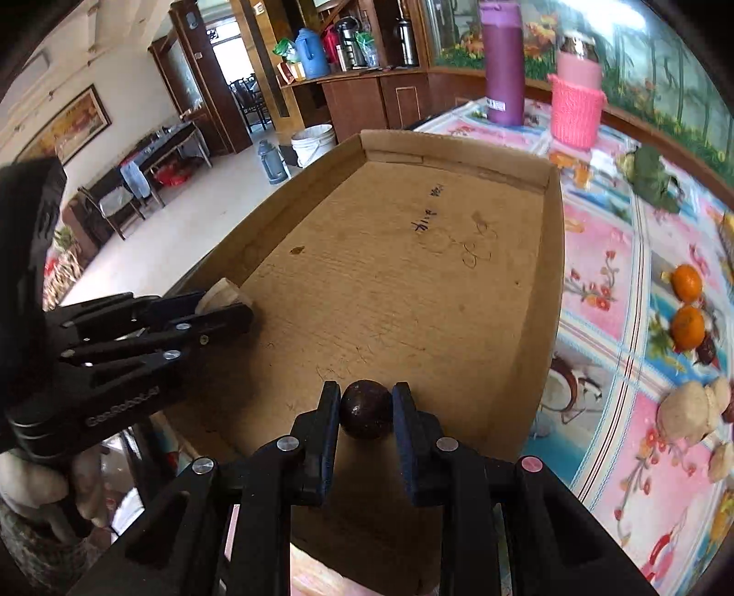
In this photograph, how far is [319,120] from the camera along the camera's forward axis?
5.579 ft

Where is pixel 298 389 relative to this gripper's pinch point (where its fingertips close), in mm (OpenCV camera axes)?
(-35, 2, 15)

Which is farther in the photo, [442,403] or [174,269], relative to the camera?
[174,269]

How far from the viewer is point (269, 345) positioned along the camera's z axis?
163 mm

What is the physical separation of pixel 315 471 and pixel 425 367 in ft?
0.275

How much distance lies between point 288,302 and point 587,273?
212mm

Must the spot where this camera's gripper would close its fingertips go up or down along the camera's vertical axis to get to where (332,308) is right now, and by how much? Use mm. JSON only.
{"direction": "up", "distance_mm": 41}

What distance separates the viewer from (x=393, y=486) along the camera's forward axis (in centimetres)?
10.9

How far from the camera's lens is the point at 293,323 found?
16.9 cm

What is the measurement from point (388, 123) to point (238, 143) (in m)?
2.655

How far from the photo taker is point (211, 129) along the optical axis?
8.766 ft

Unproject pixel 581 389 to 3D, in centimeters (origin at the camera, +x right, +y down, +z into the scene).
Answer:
(11.8, 3.9, 11.4)

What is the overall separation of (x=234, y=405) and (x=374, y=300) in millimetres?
104

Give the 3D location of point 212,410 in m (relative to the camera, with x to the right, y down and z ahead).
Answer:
(-0.090, 0.056, 0.145)

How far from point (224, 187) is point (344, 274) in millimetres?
2720

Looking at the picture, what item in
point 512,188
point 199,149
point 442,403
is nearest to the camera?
point 442,403

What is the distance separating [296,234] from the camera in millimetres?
224

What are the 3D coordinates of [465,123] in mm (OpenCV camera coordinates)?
(153, -288, 328)

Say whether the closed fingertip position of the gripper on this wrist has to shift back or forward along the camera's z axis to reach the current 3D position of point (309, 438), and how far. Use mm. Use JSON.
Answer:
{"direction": "back", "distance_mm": 47}

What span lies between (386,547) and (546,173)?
0.274 m

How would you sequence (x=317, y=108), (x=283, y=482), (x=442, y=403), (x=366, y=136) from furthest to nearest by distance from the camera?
(x=317, y=108) > (x=366, y=136) > (x=442, y=403) > (x=283, y=482)

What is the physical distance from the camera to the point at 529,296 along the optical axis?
150 mm

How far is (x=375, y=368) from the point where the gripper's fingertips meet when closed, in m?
0.018

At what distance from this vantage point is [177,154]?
9.450ft

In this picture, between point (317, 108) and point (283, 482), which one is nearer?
point (283, 482)

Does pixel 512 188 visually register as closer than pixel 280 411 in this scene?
No

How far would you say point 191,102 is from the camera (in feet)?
8.497
